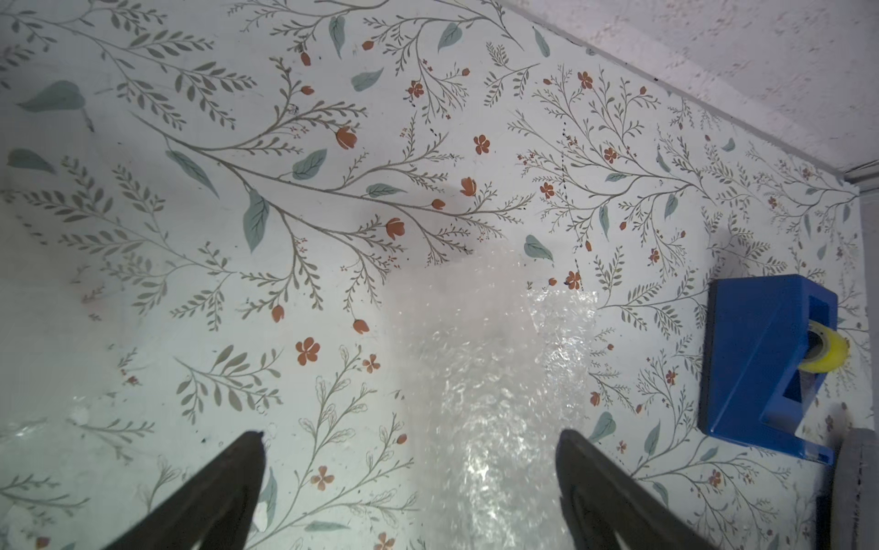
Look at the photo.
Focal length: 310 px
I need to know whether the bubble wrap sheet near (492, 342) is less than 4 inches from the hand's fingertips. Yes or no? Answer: no
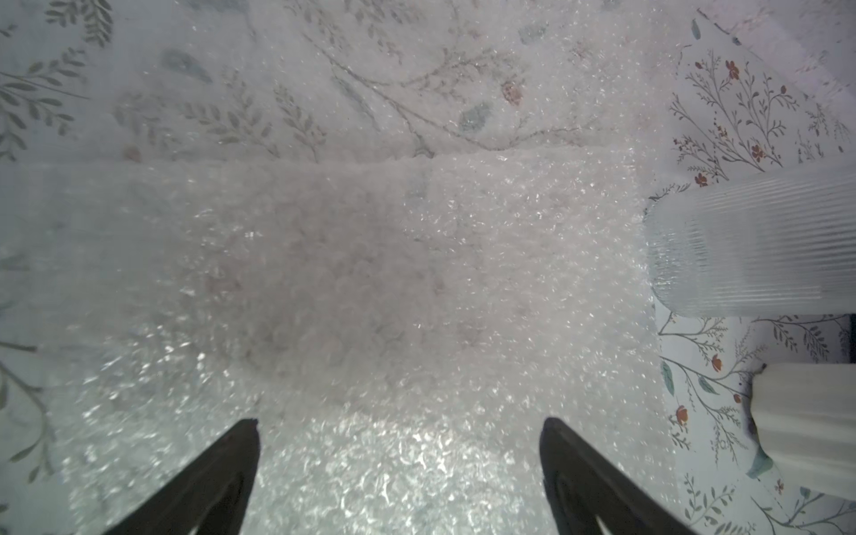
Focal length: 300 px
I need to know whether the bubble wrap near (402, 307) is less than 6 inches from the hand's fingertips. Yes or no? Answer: yes
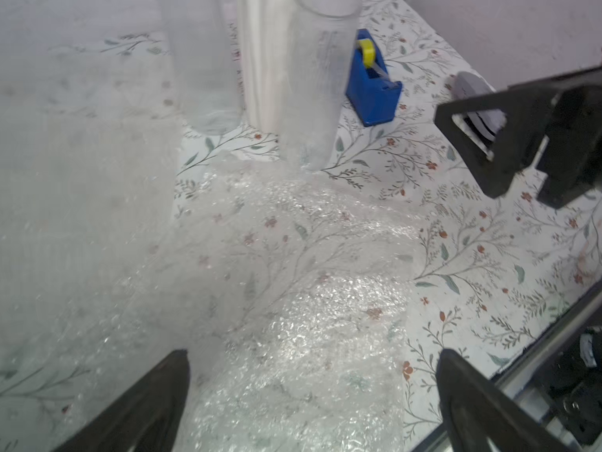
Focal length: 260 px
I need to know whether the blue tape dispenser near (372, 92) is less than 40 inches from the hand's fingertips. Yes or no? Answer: yes
